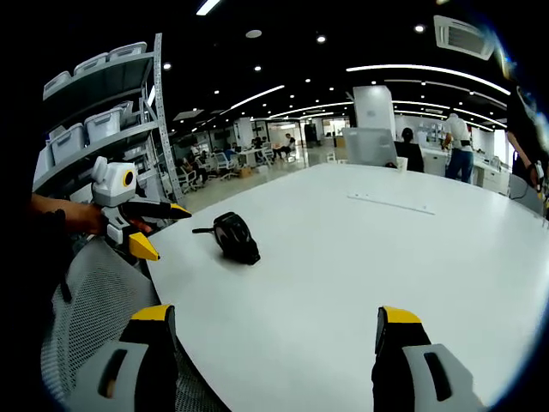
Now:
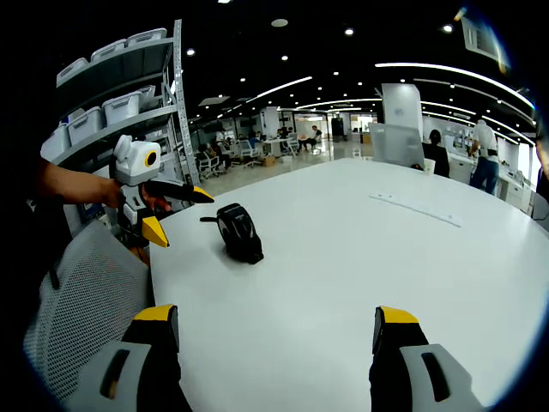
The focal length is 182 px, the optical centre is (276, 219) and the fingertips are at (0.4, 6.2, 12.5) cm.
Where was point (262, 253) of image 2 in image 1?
[259, 254]
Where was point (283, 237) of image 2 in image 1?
[275, 240]
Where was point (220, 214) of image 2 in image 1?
[217, 222]
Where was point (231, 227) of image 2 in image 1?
[229, 233]
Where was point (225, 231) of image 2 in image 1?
[223, 237]
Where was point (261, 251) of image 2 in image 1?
[257, 253]
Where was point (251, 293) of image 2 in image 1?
[250, 295]
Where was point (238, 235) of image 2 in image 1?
[236, 240]
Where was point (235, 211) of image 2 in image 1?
[231, 219]
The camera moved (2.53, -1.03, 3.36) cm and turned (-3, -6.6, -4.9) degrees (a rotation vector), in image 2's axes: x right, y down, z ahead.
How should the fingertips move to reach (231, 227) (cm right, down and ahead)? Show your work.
Same point in image 1: (229, 233)
Lens distortion: small
With the camera's turn undone = (229, 233) rotated by (3, 6.6, 4.9) degrees = (250, 220)
Parallax in x = 250 - 231 = 19 px
Pixels from centre = 250 - 276 = -26 px
Depth = (focal length · move right - pixels from centre · move ahead) / parallax = (182 · 2.53 - (-26) · 3.36) / 19 = (460.46 - (-87.36)) / 19 = 547.82 / 19 = 28.8 cm
Right of the camera ≈ -7.3 cm
Down from the camera ≈ 1.3 cm
From the fingertips = (right, down, depth) - fingertips = (-7.3, 1.3, 28.8) - (0.4, 6.2, 12.5) = (-7.7, -4.9, 16.3) cm
Between the fingers? no
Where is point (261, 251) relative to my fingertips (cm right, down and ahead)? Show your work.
Same point in image 1: (257, 253)
Lens distortion: small
With the camera's turn undone = (257, 253) rotated by (3, 6.6, 4.9) degrees = (276, 242)
Parallax in x = 276 - 261 = 15 px
Pixels from centre = 276 - 276 = 0 px
Depth = (focal length · move right - pixels from centre · move ahead) / parallax = (182 · 2.53 - 0 · 3.36) / 15 = (460.46 - 0) / 15 = 460.46 / 15 = 30.7 cm
Right of the camera ≈ -2.6 cm
Down from the camera ≈ 5.6 cm
From the fingertips = (right, down, depth) - fingertips = (-2.6, 5.6, 30.7) - (0.4, 6.2, 12.5) = (-3.0, -0.6, 18.2) cm
Between the fingers? no
